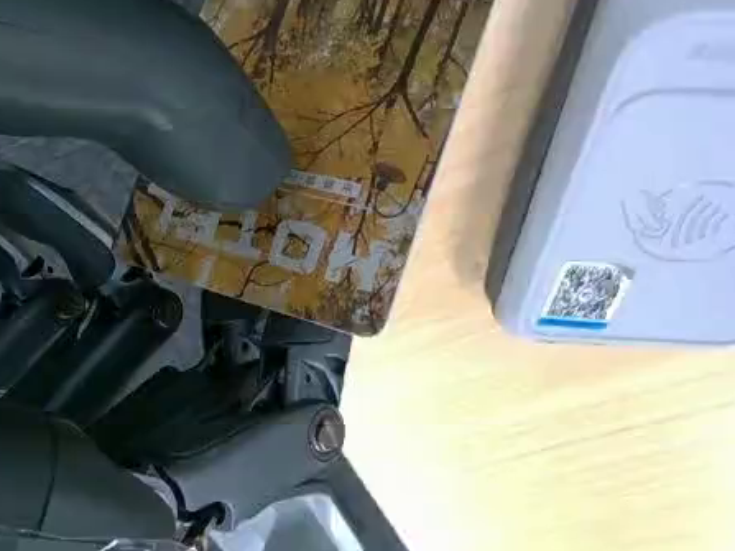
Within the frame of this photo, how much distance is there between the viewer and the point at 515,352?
29.0 centimetres

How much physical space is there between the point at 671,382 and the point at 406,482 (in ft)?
0.41

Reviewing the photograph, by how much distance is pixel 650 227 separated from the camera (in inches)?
8.63

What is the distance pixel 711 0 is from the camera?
0.18m

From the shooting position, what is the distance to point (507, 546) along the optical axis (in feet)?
1.26

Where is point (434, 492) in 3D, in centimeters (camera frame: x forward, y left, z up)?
(35.0, -3.1, -10.5)

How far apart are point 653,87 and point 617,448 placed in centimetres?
19.4

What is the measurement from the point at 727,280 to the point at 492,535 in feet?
0.66

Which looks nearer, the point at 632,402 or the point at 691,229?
the point at 691,229

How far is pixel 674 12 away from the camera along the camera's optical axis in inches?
7.01

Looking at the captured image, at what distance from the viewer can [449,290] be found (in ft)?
0.87

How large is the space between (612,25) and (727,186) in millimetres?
62

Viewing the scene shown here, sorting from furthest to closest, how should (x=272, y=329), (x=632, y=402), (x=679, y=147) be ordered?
(x=632, y=402), (x=679, y=147), (x=272, y=329)

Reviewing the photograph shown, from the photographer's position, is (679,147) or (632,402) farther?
(632,402)

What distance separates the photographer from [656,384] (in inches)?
12.11

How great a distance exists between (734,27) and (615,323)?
9.7cm

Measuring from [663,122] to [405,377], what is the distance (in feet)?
0.47

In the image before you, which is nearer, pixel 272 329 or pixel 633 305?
pixel 272 329

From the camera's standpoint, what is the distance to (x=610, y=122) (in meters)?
0.19

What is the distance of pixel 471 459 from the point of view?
33.4 centimetres

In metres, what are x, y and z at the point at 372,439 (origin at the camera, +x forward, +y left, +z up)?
(0.320, -0.001, -0.073)

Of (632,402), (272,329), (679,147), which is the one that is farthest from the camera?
(632,402)

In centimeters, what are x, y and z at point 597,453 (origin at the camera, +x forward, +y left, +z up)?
(33.4, -10.2, -8.0)
